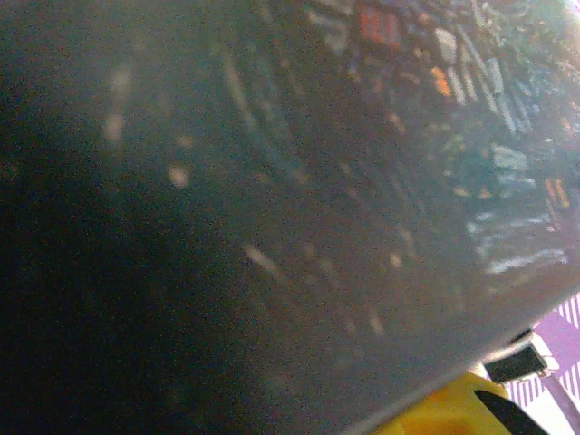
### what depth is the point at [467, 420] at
approx. 5.6 centimeters

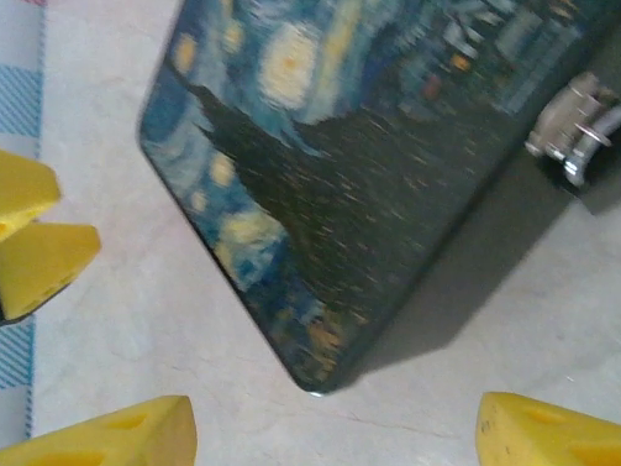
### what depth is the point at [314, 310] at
approx. 16.7 centimeters

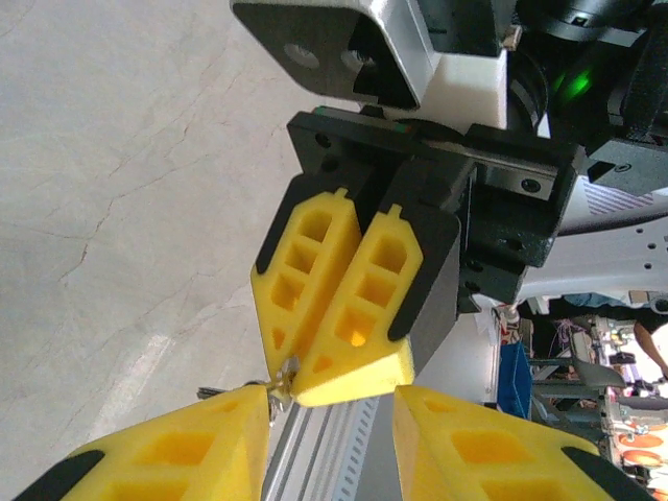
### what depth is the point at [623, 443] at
approx. 289.8 centimeters

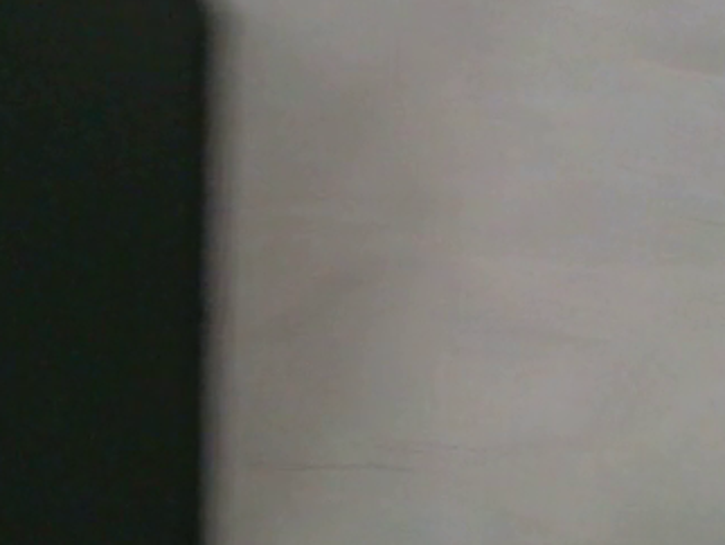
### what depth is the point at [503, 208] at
approx. 27.8 centimeters

